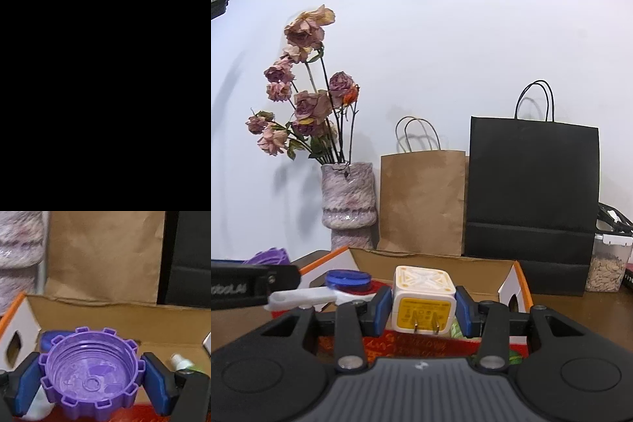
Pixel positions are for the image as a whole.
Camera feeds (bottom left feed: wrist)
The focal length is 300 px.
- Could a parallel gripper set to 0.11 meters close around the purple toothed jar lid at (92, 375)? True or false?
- True
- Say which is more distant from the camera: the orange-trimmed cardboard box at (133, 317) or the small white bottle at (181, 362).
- The orange-trimmed cardboard box
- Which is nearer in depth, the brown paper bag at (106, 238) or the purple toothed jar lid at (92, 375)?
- The purple toothed jar lid
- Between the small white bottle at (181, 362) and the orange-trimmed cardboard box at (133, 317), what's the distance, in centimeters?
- 11.0 centimeters
